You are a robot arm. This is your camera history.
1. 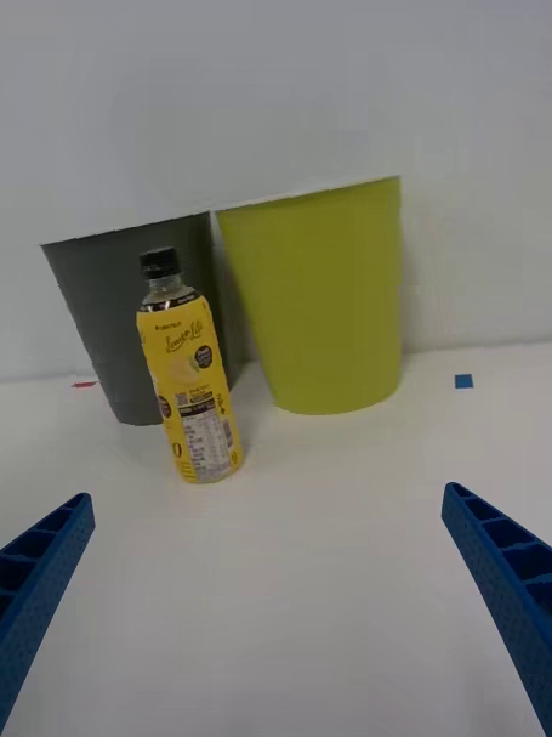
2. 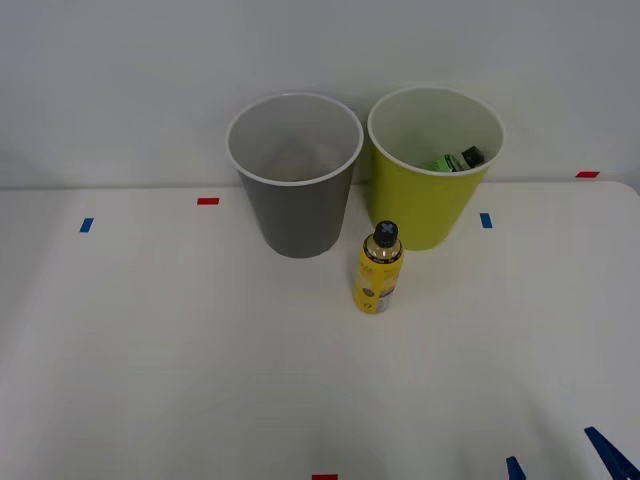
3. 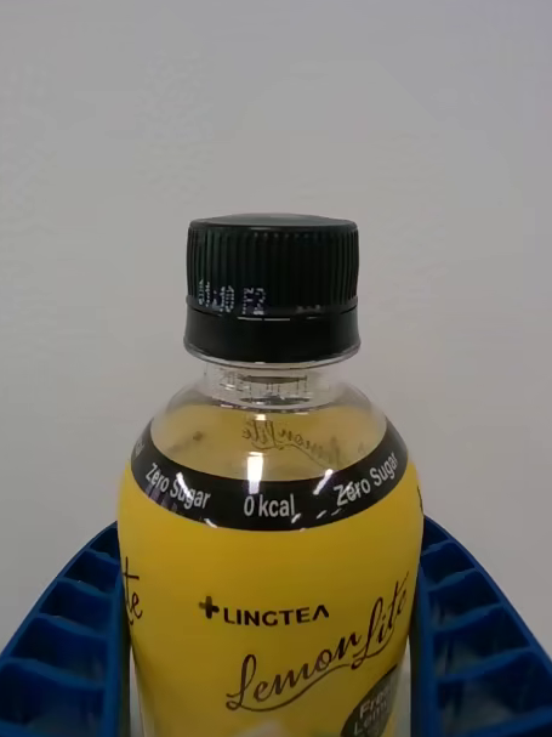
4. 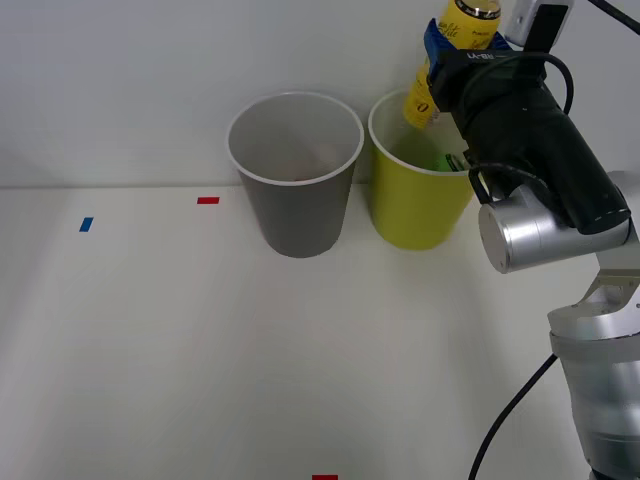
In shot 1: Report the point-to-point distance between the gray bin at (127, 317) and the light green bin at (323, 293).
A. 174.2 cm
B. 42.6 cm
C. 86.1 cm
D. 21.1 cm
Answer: D
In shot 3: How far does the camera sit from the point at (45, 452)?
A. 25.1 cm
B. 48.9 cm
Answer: A
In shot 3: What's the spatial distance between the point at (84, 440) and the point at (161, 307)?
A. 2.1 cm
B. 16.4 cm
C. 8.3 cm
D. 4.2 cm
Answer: C
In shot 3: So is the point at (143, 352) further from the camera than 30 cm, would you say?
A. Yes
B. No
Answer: B
